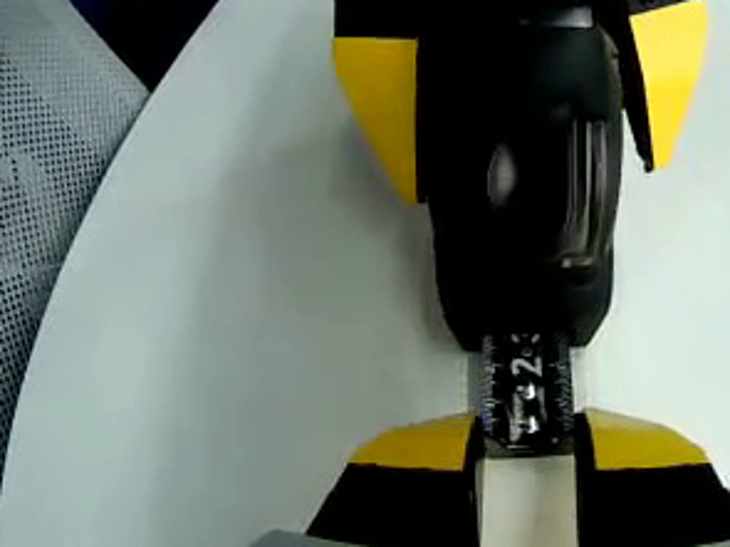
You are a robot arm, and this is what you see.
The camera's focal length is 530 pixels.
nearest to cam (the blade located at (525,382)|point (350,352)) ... blade located at (525,382)
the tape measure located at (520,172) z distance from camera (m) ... 0.107
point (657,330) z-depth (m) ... 0.137
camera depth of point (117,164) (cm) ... 24.6
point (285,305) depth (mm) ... 177
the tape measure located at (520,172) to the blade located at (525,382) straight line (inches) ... 2.0
